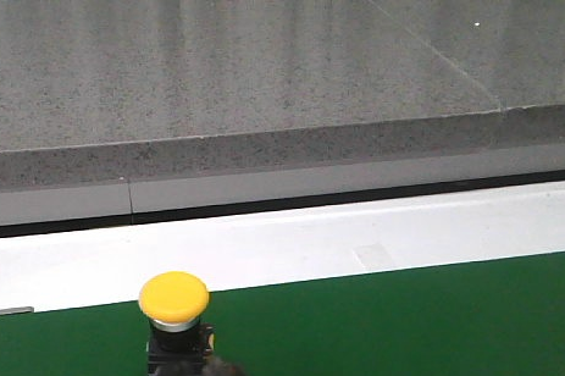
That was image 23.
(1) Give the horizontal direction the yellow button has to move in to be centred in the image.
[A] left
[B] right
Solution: B
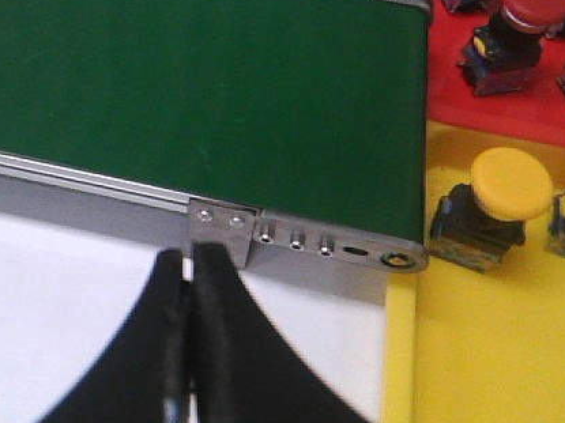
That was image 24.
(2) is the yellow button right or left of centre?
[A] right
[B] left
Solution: A
